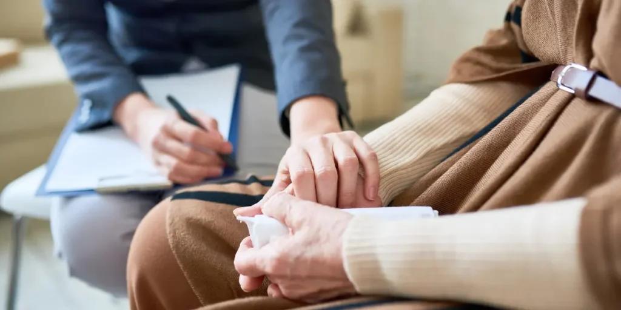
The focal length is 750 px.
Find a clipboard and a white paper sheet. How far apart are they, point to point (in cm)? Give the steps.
Clipboard: pixel (130, 178), depth ≈ 92.4 cm
White paper sheet: pixel (124, 152), depth ≈ 98.0 cm
Offset across the image ≈ 3.8 cm
Depth offset = 98.0 − 92.4 = 5.6 cm
Distance = √(offset across the image² + depth offset²) = √(3.8² + 5.6²) = 6.8 cm
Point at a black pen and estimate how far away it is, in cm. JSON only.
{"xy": [199, 125], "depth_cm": 95.5}
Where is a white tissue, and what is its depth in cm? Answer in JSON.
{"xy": [278, 229], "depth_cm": 67.8}
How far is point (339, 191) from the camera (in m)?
0.730
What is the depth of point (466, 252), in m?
0.609
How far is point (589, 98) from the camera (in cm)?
67.7
